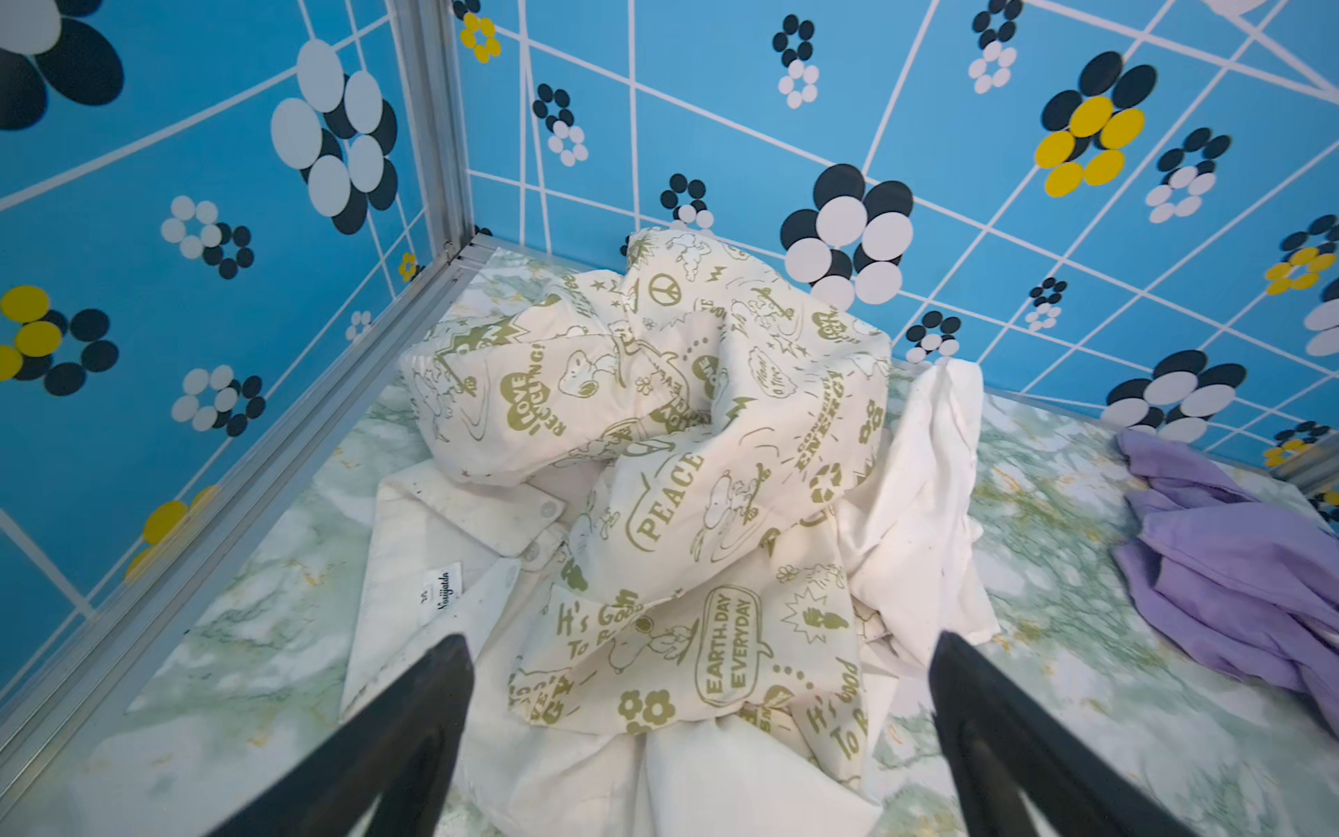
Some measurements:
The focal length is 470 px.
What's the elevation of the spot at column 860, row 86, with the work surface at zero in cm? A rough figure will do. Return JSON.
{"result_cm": 24}
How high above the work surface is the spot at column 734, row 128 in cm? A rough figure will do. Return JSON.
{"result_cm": 18}
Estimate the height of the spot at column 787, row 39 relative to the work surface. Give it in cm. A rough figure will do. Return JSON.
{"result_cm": 26}
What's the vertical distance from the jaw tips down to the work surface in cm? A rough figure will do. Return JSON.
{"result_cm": 24}
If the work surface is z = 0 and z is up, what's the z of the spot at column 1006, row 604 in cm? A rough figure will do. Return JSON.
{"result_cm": 0}
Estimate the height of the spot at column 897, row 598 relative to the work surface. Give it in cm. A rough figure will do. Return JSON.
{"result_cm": 4}
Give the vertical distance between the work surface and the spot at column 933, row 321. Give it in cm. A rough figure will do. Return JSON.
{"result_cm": 4}
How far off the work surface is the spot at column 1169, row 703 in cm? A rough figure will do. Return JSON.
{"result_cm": 0}
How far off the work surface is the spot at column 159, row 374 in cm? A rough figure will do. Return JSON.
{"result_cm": 6}
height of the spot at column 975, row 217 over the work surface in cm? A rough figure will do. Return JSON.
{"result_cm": 17}
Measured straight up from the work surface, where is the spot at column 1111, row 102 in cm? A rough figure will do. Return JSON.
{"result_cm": 29}
